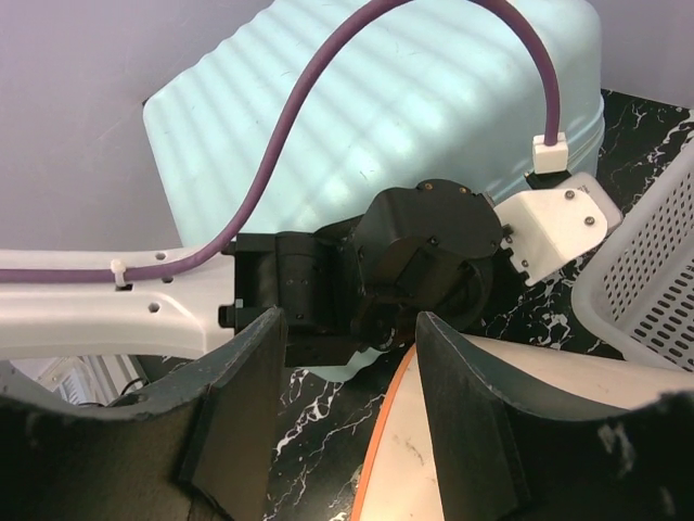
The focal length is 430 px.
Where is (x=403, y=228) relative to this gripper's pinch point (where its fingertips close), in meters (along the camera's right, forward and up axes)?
(0.028, 0.063, 0.038)

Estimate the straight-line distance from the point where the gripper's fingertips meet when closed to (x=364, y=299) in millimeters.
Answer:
92

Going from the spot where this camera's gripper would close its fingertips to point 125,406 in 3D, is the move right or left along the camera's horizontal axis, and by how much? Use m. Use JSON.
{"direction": "left", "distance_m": 0.035}

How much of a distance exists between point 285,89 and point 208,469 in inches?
16.19

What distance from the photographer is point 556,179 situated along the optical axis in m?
0.266

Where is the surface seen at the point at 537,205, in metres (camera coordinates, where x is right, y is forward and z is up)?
(0.116, 0.263, 0.037)

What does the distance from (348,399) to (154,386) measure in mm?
441

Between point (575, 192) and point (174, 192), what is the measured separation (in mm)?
355

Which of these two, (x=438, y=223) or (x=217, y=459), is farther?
(x=438, y=223)

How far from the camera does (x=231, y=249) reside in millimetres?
258

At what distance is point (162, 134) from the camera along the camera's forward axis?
494 millimetres

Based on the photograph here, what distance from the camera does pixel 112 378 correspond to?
67.2 cm

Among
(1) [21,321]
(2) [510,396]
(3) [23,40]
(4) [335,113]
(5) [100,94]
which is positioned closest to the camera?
(2) [510,396]

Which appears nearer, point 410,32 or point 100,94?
point 410,32

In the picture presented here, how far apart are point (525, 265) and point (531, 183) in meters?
0.056

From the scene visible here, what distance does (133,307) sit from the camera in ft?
0.745

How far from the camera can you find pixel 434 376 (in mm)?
115

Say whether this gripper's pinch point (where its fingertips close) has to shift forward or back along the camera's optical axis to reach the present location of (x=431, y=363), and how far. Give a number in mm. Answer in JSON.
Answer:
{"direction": "back", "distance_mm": 29}

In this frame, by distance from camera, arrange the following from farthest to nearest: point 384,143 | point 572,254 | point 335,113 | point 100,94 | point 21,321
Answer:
point 100,94 > point 335,113 > point 384,143 > point 572,254 > point 21,321

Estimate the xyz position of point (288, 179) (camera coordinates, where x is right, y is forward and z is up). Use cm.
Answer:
(-5.2, 35.4, 7.1)

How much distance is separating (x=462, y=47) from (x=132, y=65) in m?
0.494

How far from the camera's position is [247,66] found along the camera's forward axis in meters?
0.486

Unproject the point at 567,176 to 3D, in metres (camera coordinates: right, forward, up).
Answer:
(0.136, 0.265, 0.056)

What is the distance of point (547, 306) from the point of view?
1.521 ft

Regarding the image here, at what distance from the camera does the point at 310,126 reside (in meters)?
0.377

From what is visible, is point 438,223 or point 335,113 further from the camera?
point 335,113

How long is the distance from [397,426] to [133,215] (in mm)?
656
